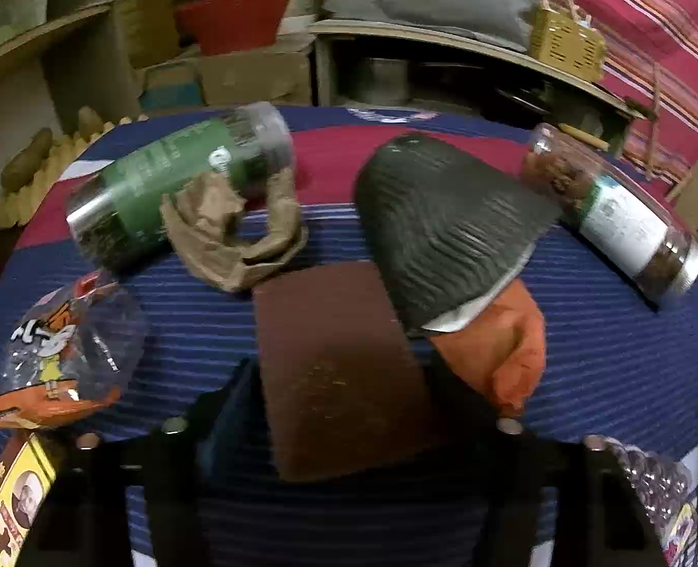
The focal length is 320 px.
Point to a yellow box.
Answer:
(8, 513)

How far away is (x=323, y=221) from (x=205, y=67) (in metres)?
0.474

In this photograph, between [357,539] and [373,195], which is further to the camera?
[373,195]

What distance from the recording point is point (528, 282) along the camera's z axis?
151 mm

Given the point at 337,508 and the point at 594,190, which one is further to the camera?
the point at 594,190

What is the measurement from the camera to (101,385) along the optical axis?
0.076 metres

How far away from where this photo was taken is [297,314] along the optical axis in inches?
4.81

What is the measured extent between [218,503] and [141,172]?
5.89 inches

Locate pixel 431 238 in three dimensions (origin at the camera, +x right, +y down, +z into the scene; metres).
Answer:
(0.031, -0.017, 0.115)

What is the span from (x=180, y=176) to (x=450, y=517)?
0.187 metres

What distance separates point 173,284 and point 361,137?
0.545 ft

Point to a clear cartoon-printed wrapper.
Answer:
(60, 354)

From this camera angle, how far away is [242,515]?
0.274 ft

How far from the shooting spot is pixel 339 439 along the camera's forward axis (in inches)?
3.69

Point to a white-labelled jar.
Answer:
(617, 216)

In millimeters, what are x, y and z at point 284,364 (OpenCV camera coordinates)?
(-23, 29, 110)

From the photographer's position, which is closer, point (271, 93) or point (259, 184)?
point (259, 184)

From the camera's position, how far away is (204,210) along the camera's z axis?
0.372 feet

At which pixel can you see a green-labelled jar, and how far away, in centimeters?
[172, 185], 13.3 centimeters

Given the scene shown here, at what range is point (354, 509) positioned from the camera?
0.289ft

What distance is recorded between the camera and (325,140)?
0.219 metres
